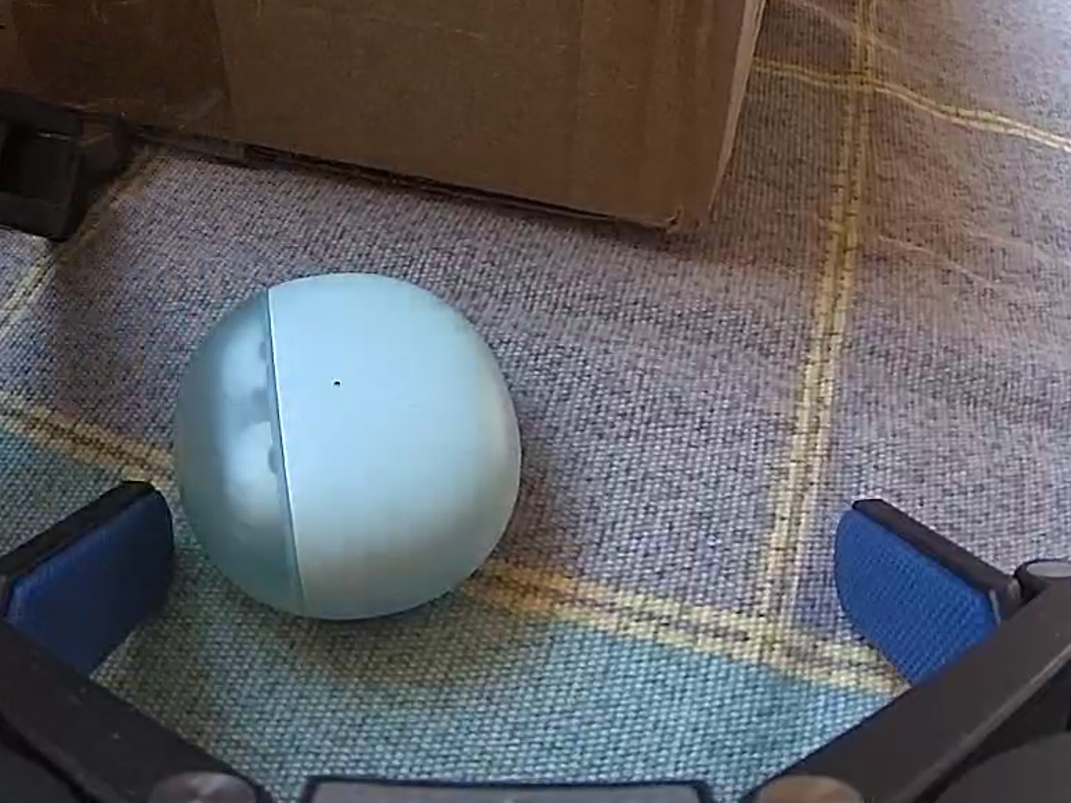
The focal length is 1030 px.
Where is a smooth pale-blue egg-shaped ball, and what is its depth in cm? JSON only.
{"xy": [350, 444], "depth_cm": 13.3}
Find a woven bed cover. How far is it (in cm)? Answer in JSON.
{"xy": [1027, 216], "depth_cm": 21.2}
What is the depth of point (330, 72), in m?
0.190
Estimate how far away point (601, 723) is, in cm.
13.1
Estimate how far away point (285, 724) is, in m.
0.129
